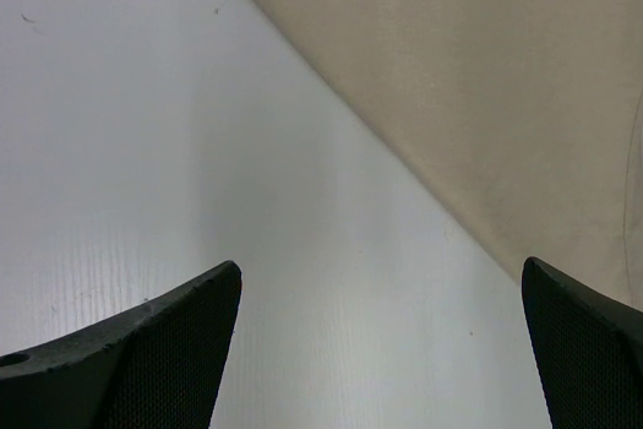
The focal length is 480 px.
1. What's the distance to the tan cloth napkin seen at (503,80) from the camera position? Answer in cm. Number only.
48.8
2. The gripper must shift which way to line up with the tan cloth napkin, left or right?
right
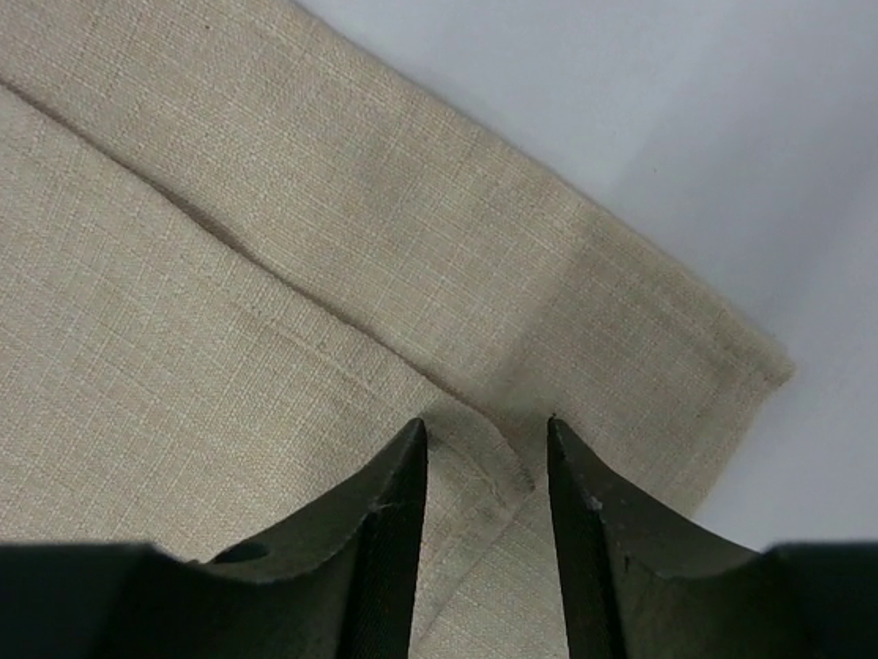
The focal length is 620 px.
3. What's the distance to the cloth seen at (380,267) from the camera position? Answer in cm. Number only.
14.7
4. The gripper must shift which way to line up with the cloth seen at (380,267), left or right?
left
